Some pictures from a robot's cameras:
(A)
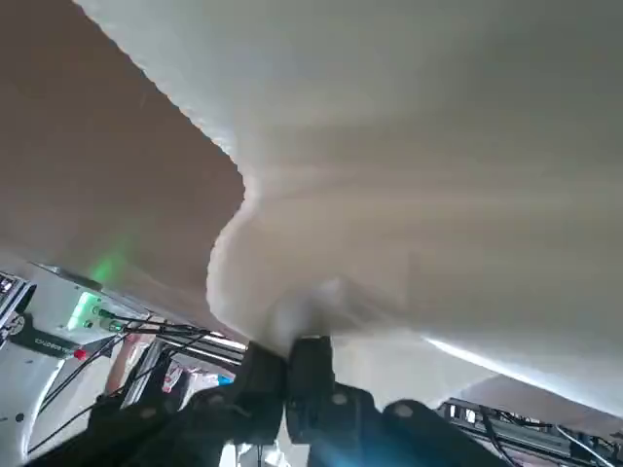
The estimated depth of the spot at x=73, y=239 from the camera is 46 cm.
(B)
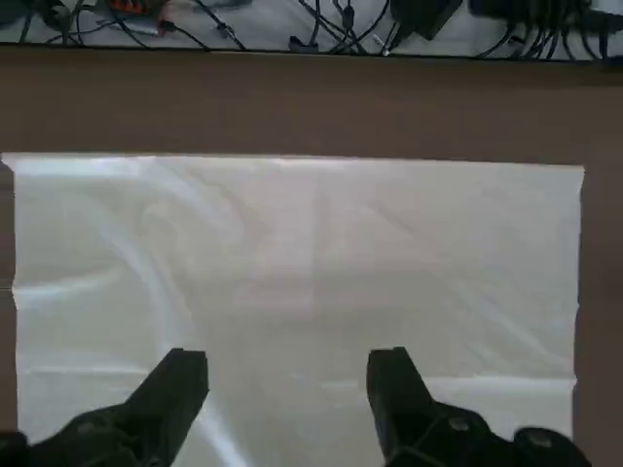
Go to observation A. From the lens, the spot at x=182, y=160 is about 20 cm away.
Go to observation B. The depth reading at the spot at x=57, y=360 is 58 cm.
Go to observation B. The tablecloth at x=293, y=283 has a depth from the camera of 60 cm.
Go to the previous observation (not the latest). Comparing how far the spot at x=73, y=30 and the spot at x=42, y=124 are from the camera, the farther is the spot at x=42, y=124.
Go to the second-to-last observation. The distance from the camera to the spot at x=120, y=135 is 20 cm.
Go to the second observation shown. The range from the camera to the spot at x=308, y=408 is 61 cm.
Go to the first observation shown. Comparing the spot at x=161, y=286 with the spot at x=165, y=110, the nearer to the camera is the spot at x=165, y=110.
